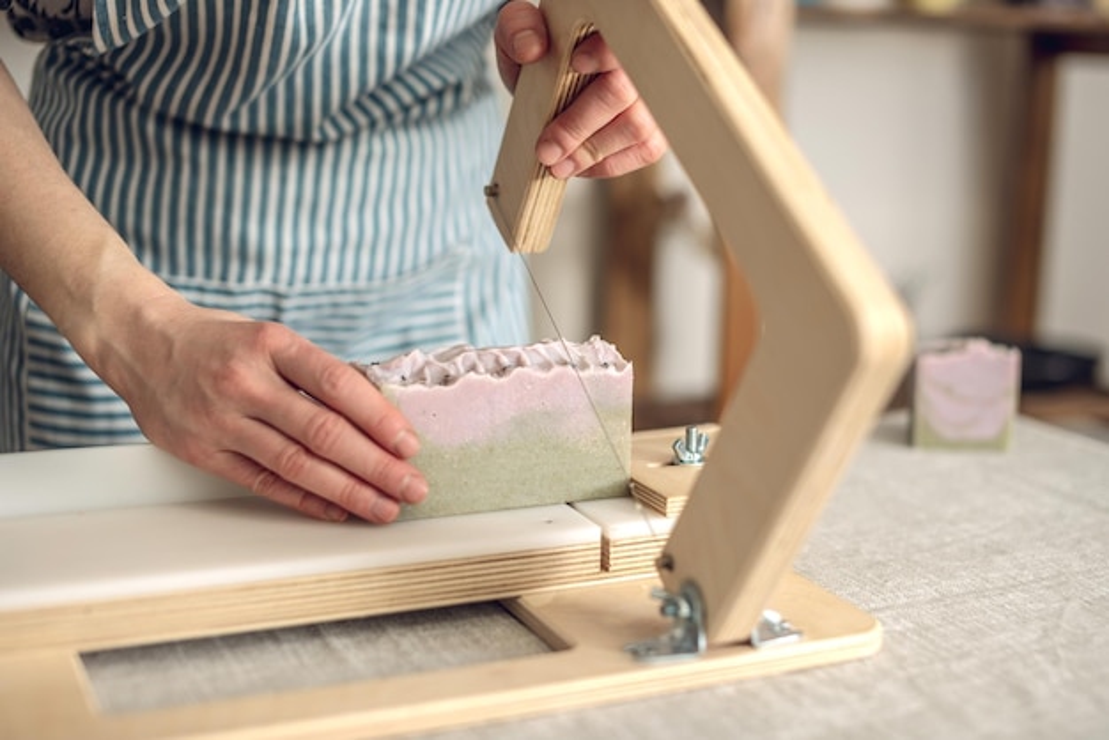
the soap loaf aperture needed (mm)	83
the soap loaf distance from viewpoint (mm)	1071
